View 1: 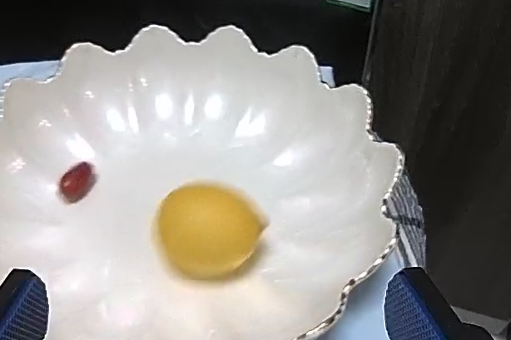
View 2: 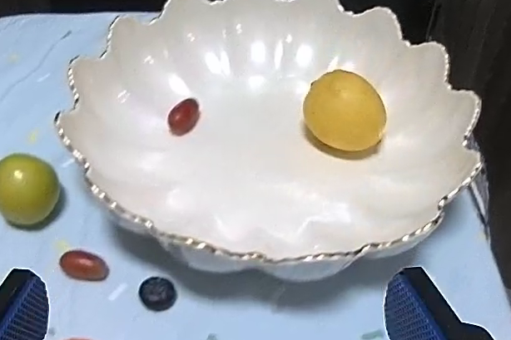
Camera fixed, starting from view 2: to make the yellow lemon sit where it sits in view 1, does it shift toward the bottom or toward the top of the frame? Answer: toward the bottom
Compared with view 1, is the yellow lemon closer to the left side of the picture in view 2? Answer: no
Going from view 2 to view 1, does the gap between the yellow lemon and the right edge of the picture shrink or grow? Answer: grow
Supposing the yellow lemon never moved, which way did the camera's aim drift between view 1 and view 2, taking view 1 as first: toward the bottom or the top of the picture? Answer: the bottom
